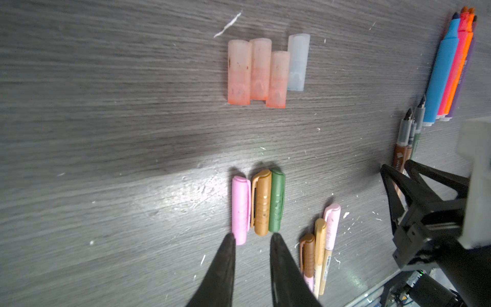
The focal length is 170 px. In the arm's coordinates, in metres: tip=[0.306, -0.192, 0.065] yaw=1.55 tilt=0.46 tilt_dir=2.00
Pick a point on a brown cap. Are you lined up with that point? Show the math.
Brown cap: at (261, 203)
Spot straight below the gripper: (222, 195)
Gap right in the image ≈ 0.031 m
Gap up in the image ≈ -0.009 m
Image right, in the arm's axes = (cos(yaw), sin(yaw)) = (cos(1.55), sin(1.55)) = (0.021, 1.000)
Image up, in the arm's axes = (-sin(yaw), cos(yaw)) = (-1.000, 0.021)
Move = gap right × image right + gap up × image up = 0.031 × (0.021, 1.000) + (-0.009) × (-1.000, 0.021) = (0.010, 0.031) m
Goal = tip + move = (0.306, -0.192) + (0.010, 0.031) = (0.316, -0.161) m
Distance to move = √(0.010² + 0.031²) = 0.033 m
Lined up (within 0.02 m)? 0.033 ≥ 0.02, so no
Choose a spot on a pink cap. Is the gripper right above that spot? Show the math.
Pink cap: at (241, 210)
Spot straight below the gripper: (222, 195)
Gap right in the image ≈ 0.012 m
Gap up in the image ≈ -0.010 m
Image right, in the arm's axes = (cos(yaw), sin(yaw)) = (cos(1.55), sin(1.55)) = (0.021, 1.000)
Image up, in the arm's axes = (-sin(yaw), cos(yaw)) = (-1.000, 0.021)
Move = gap right × image right + gap up × image up = 0.012 × (0.021, 1.000) + (-0.010) × (-1.000, 0.021) = (0.010, 0.012) m
Goal = tip + move = (0.306, -0.192) + (0.010, 0.012) = (0.316, -0.180) m
Distance to move = √(0.010² + 0.012²) = 0.016 m
Lined up (within 0.02 m)? 0.016 < 0.02, so yes
